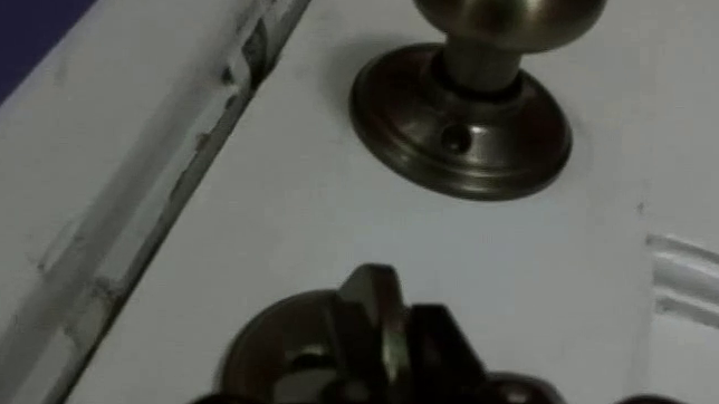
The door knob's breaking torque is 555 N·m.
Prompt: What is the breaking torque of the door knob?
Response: The door knob's breaking torque is 555 N·m.

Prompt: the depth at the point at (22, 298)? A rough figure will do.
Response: 16 cm

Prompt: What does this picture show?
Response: It shows a white door with a dark brass-coloured round knob, a metal turn-piece on a round plate, dark gripper parts at the bottom edge, and a worn door frame on the left.

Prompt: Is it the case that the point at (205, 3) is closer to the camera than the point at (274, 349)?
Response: no

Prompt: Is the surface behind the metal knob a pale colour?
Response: Yes, the surface behind the knob is a pale, whitish colour.

